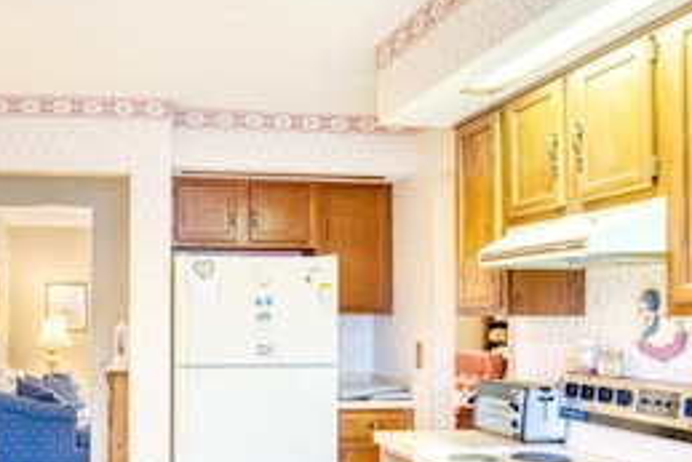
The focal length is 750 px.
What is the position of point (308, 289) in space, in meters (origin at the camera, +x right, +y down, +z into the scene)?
(-0.20, 0.29, 3.66)

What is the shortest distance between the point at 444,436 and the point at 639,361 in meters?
0.69

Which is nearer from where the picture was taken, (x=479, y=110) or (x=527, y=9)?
(x=527, y=9)

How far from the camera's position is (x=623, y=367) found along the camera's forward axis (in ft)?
8.98

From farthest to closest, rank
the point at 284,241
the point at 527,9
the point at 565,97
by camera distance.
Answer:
the point at 284,241
the point at 565,97
the point at 527,9

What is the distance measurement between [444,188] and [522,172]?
1310mm

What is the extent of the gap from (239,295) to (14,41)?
59.4 inches

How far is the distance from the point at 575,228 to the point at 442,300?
176cm

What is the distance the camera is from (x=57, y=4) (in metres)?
2.45

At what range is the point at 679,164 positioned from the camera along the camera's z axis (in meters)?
2.15

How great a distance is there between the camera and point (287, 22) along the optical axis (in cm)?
280

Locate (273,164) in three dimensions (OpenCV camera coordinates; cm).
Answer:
(-41, -34, 399)

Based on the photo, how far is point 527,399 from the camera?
278cm

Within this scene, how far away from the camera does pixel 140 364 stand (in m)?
3.42

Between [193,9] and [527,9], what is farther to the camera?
[193,9]

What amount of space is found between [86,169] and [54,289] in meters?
4.38

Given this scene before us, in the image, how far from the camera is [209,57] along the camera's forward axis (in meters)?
3.09

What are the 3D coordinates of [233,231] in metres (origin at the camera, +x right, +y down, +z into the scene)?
(-0.65, 0.00, 4.18)

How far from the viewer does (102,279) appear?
4470 mm

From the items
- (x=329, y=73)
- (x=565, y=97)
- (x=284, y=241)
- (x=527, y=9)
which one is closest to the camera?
(x=527, y=9)

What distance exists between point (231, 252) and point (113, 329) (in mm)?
972

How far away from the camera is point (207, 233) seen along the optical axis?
13.5 feet

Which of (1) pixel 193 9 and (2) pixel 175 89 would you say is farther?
(2) pixel 175 89
